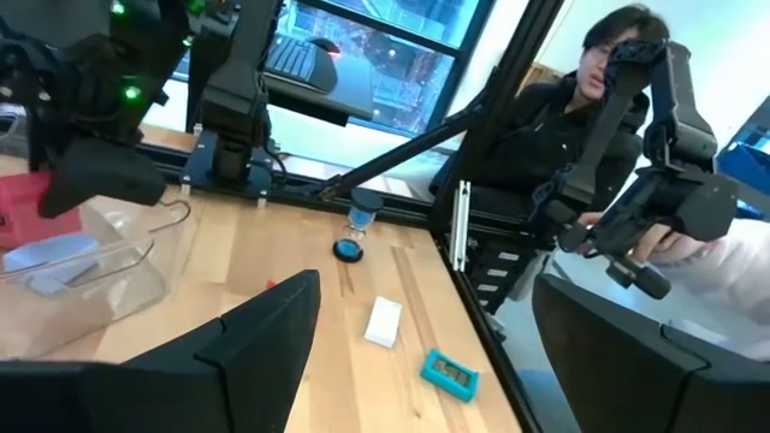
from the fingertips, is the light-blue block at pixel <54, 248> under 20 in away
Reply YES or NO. YES.
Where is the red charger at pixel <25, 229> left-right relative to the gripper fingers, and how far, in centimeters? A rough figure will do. Left: 33 cm.
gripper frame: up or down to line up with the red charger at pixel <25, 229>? Down.
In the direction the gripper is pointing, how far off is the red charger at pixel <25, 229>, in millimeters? 215 mm.
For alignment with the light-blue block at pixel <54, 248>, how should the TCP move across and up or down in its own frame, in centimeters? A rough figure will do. Left: 33 cm; down: 10 cm.
